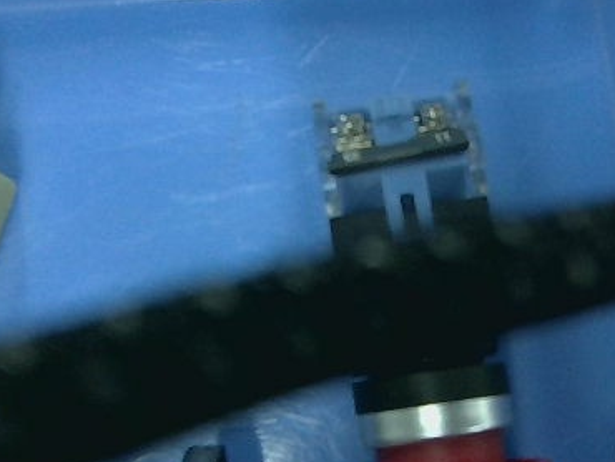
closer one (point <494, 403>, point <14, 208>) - Point <494, 403>
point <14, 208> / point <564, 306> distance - 5 inches
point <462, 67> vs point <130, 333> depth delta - 3 inches
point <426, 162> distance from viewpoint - 6 inches
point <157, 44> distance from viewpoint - 7 inches
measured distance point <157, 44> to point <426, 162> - 3 inches
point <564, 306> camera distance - 6 inches
